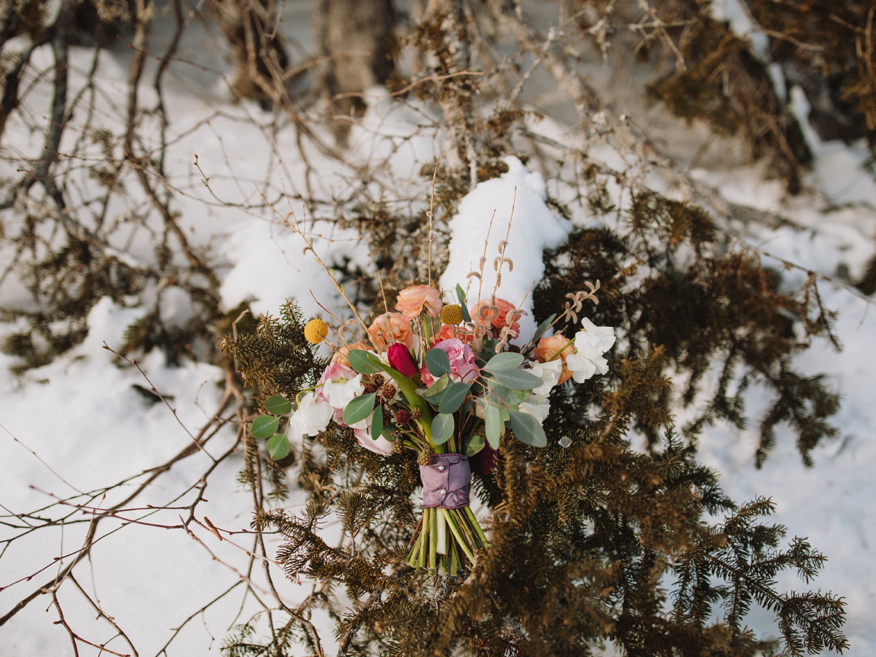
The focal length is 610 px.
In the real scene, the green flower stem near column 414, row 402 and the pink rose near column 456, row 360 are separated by 6.4cm, point to point.
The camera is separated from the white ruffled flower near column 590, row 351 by 59.6cm.
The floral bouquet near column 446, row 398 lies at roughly 57.6cm from the camera.
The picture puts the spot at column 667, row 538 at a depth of 56.9cm.
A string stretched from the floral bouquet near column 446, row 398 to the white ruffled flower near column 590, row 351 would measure 14.9cm.
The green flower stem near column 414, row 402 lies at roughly 61.0cm from the camera.
